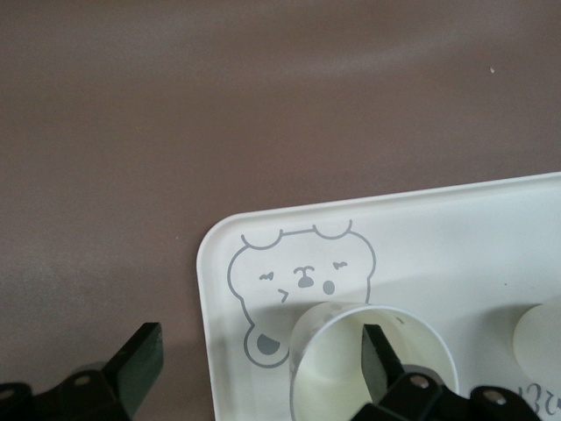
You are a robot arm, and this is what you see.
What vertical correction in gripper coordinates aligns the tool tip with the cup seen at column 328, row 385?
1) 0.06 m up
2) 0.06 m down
2)
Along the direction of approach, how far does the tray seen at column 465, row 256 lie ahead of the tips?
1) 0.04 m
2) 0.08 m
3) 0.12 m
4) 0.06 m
2)
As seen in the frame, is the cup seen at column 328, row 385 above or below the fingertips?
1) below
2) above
1)
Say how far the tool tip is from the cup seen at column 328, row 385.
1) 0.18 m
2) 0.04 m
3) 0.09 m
3)
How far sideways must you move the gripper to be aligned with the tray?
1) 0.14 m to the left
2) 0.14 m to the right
2)
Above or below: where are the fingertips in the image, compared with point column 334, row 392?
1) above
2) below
1)
